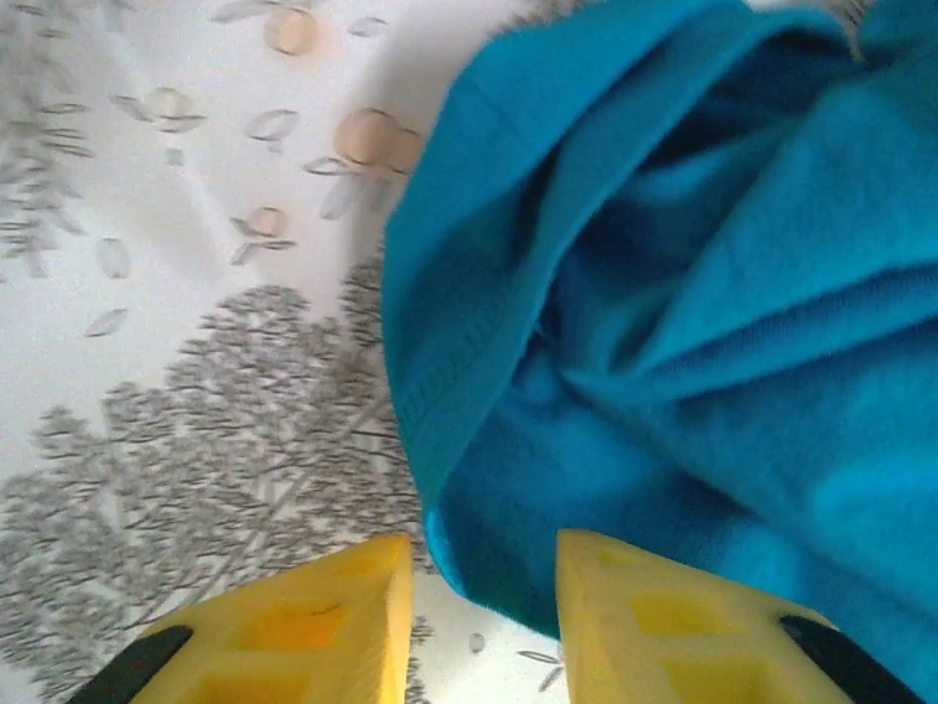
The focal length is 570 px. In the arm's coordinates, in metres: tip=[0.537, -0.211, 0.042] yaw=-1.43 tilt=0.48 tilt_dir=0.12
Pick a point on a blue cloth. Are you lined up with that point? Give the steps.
Blue cloth: pixel (663, 263)
Spot straight below the gripper: (484, 550)
Gap right in the picture ~ 0.030 m
Gap up in the picture ~ 0.049 m
Picture right, in the arm's axes = (cos(yaw), sin(yaw)) = (cos(-1.43), sin(-1.43)) = (0.140, -0.990)
Picture up, in the arm's axes = (-sin(yaw), cos(yaw)) = (0.990, 0.140)
Move = gap right * picture right + gap up * picture up = 0.030 * (0.140, -0.990) + 0.049 * (0.990, 0.140) = (0.053, -0.023) m
Target = tip + move = (0.537, -0.211) + (0.053, -0.023) = (0.590, -0.234) m
Distance to move = sqrt(0.053**2 + (-0.023)**2) = 0.058 m
Lined up (within 0.02 m)? 0.058 >= 0.02, so no
